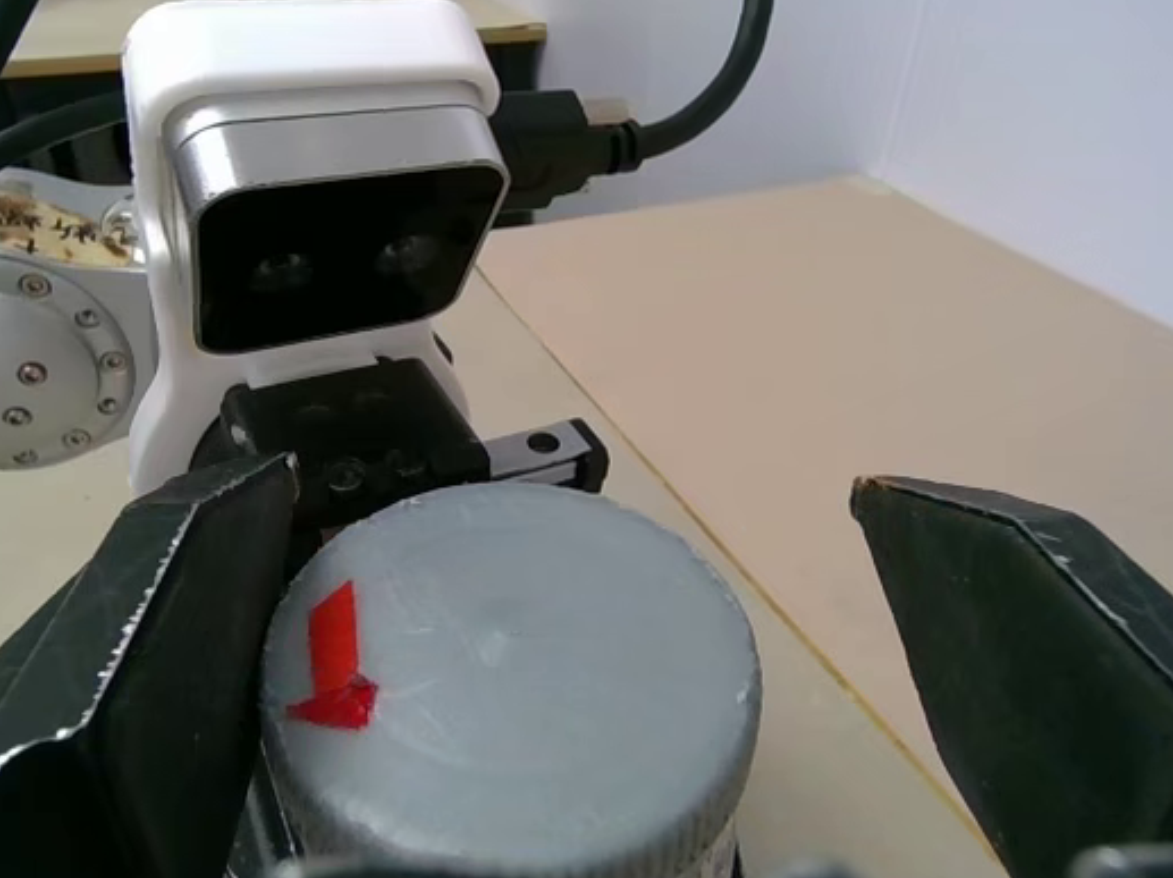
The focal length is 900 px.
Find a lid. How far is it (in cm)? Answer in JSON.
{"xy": [516, 697], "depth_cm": 7.9}
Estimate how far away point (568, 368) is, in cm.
52.6
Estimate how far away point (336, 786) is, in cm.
7.3
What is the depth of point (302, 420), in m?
0.142
